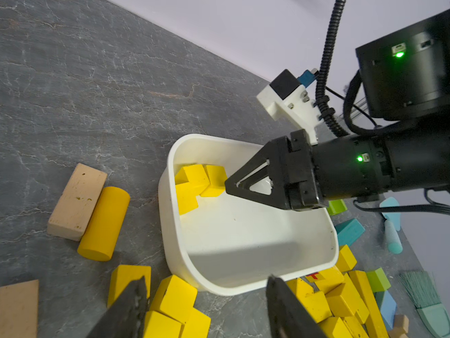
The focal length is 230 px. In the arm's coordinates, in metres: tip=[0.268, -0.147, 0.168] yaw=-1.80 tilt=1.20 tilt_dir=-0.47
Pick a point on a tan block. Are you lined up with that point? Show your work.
Tan block: pixel (77, 201)
Going straight down, the gripper lands at: (109, 324)
Error right in the image ≈ -0.055 m
Error up in the image ≈ 0.083 m
Image right, in the arm's axes = (cos(yaw), sin(yaw)) = (cos(-1.80), sin(-1.80)) = (-0.227, -0.974)
Image up, in the arm's axes = (-sin(yaw), cos(yaw)) = (0.974, -0.227)
Move = error right × image right + error up × image up = -0.055 × (-0.227, -0.974) + 0.083 × (0.974, -0.227) = (0.093, 0.035) m
New position = tip + move = (0.268, -0.147) + (0.093, 0.035) = (0.361, -0.112) m
Length of the move = √(0.093² + 0.035²) = 0.099 m
Lined up (within 0.02 m)? 0.099 ≥ 0.02, so no
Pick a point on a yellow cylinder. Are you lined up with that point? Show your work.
Yellow cylinder: pixel (103, 223)
Going straight down, the gripper lands at: (109, 324)
Error right in the image ≈ -0.029 m
Error up in the image ≈ 0.070 m
Image right, in the arm's axes = (cos(yaw), sin(yaw)) = (cos(-1.80), sin(-1.80)) = (-0.227, -0.974)
Image up, in the arm's axes = (-sin(yaw), cos(yaw)) = (0.974, -0.227)
Move = error right × image right + error up × image up = -0.029 × (-0.227, -0.974) + 0.070 × (0.974, -0.227) = (0.075, 0.012) m
New position = tip + move = (0.268, -0.147) + (0.075, 0.012) = (0.343, -0.135) m
Length of the move = √(0.075² + 0.012²) = 0.076 m
Lined up (within 0.02 m)? 0.076 ≥ 0.02, so no
